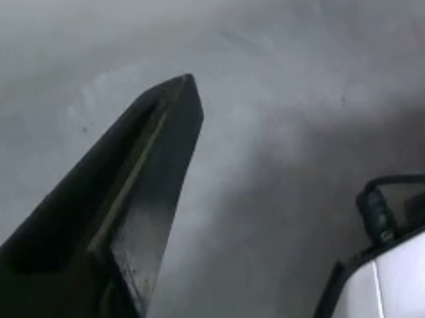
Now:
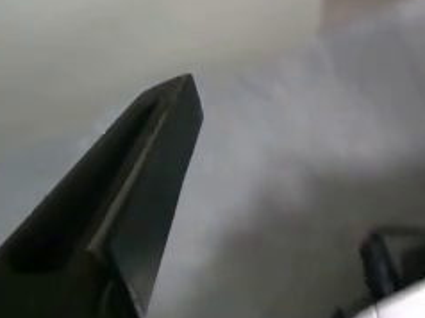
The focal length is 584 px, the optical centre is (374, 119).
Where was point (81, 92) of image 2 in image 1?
[54, 56]
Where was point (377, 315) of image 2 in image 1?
[377, 267]
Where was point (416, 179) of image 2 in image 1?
[416, 125]
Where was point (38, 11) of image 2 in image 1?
out of view
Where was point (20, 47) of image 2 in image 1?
out of view
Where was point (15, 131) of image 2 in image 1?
out of view
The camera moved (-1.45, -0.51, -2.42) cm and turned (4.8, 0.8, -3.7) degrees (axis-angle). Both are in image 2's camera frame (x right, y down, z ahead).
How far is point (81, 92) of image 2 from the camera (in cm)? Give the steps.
Same point in image 1: (54, 56)
Lens distortion: small
Corrected for the turn = (54, 56) rotated by (-4.8, -0.8, 3.7) degrees = (49, 84)
Parallax in x = 49 − 81 = -32 px
Pixels from centre = 49 − 374 = -325 px
Depth = (focal length × move right − pixels from centre × move ahead) / parallax = (584 × (-1.45) − (-325) × (-2.42)) / (-32) = (-846.8 − 786.5) / (-32) = -1633.3 / (-32) = 51.0 cm
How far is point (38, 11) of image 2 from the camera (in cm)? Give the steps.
Same point in image 1: out of view, so can't triangulate
Depth by eye ≈ 35.4 cm
